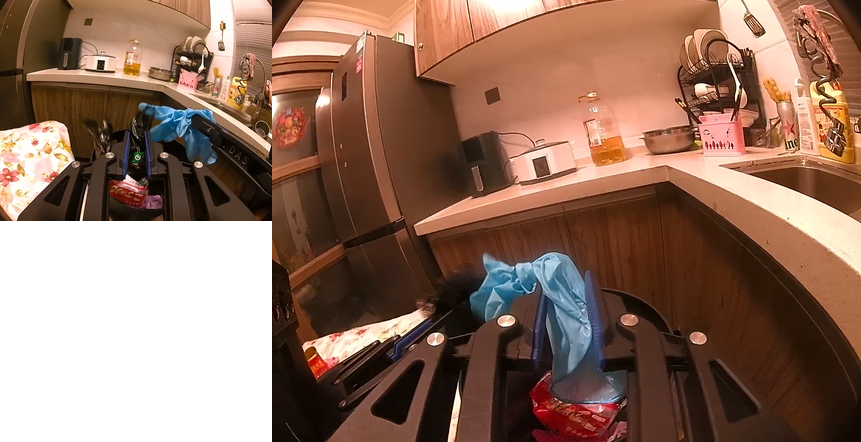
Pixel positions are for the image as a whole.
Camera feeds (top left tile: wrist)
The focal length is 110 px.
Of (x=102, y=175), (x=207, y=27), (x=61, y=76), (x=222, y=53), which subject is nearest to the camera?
(x=102, y=175)

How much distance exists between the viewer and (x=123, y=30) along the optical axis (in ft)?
3.17

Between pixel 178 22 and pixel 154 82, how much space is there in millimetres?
886

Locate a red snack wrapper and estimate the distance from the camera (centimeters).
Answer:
[128, 192], 27.8 centimeters

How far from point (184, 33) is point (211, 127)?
149.0cm

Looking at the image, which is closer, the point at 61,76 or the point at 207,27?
the point at 61,76

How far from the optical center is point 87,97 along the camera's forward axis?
2.133 ft

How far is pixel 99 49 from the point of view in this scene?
1.00 metres

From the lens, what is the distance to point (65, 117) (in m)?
0.66

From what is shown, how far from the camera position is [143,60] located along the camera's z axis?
45.43 inches

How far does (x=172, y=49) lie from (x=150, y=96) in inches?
32.76

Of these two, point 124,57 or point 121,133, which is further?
point 124,57

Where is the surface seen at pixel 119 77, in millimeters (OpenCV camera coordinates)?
(-100, -195, 650)

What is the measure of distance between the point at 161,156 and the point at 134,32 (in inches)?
50.22

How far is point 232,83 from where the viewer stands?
60.3 cm

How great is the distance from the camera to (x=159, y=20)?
3.186 ft

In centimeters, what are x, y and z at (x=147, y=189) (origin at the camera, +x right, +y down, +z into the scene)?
(3.5, 25.9, 29.9)

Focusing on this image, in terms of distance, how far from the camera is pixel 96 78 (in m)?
0.61

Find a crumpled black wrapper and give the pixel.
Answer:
(139, 133)
